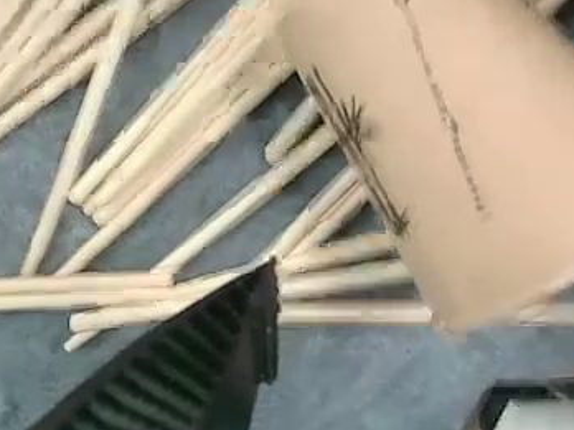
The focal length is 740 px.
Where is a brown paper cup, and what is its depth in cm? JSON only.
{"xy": [512, 167], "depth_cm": 16.1}
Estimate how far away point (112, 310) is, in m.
0.26
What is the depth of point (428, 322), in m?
0.24
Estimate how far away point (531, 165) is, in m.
0.16
